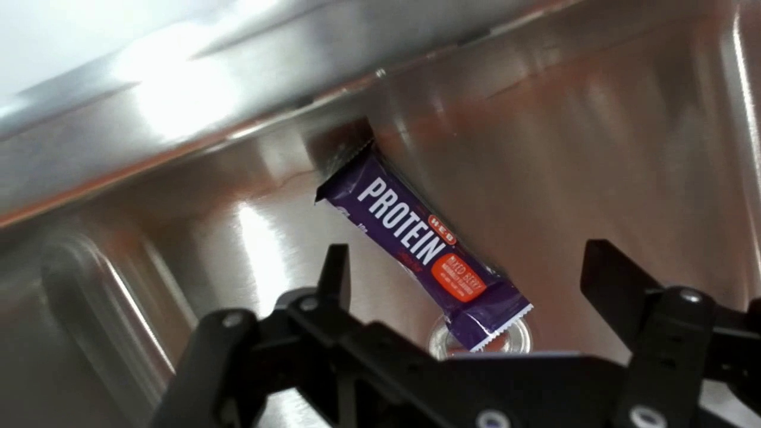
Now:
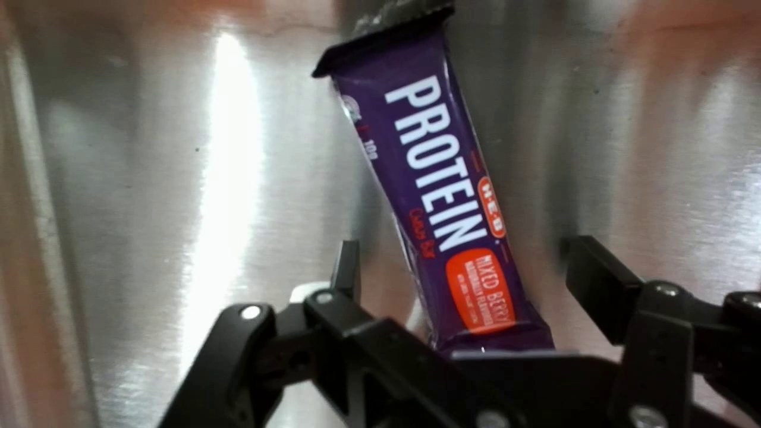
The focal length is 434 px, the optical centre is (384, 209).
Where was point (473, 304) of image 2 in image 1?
[457, 285]
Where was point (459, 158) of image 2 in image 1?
[411, 212]
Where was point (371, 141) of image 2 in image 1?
[360, 224]
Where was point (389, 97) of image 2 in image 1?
[359, 198]
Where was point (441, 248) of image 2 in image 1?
[424, 263]
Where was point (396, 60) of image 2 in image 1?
[355, 177]
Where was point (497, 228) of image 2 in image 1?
[450, 239]
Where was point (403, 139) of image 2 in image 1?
[376, 216]
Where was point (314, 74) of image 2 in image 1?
[315, 201]
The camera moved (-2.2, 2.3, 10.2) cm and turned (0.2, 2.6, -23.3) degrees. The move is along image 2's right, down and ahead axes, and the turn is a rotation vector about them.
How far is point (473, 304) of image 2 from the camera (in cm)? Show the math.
In image 1: (457, 285)
Lens distortion: small
Without the rotation = (457, 285) rotated by (-0.2, -2.6, 23.3) degrees = (401, 305)
Disparity in x = 401 − 473 = -72 px
Pixels from centre = 401 − 384 = 17 px
Depth = (focal length × move right − pixels from centre × move ahead) ÷ disparity = (434 × (-2.2) − 17 × 10.2) ÷ (-72) = (-954.8 − 173.4) ÷ (-72) = -1128.2 ÷ (-72) = 15.7 cm
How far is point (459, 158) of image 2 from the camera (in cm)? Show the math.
In image 1: (411, 212)
Lens distortion: small
Without the rotation = (411, 212) rotated by (-0.2, -2.6, 23.3) degrees = (388, 220)
Disparity in x = 388 − 459 = -71 px
Pixels from centre = 388 − 384 = 4 px
Depth = (focal length × move right − pixels from centre × move ahead) ÷ disparity = (434 × (-2.2) − 4 × 10.2) ÷ (-71) = (-954.8 − 40.8) ÷ (-71) = -995.6 ÷ (-71) = 14.0 cm
